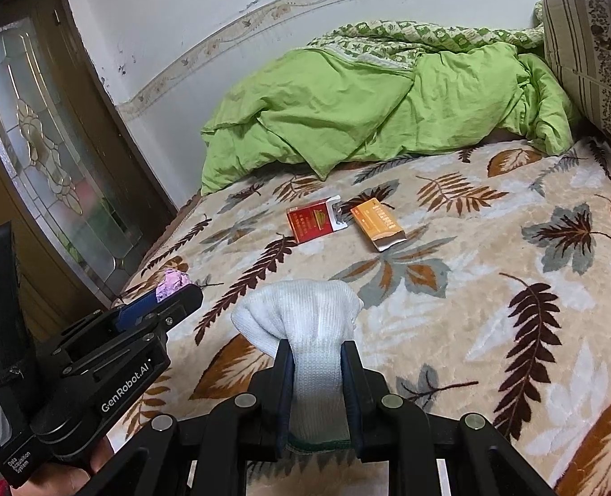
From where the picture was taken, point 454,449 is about 5.2 centimetres away.
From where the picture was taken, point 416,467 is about 4.3 centimetres away.
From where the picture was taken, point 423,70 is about 53.3 centimetres away.
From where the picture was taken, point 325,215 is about 43.0 centimetres away.
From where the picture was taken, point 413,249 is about 34.1 centimetres away.
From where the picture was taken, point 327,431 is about 9.4 centimetres away.
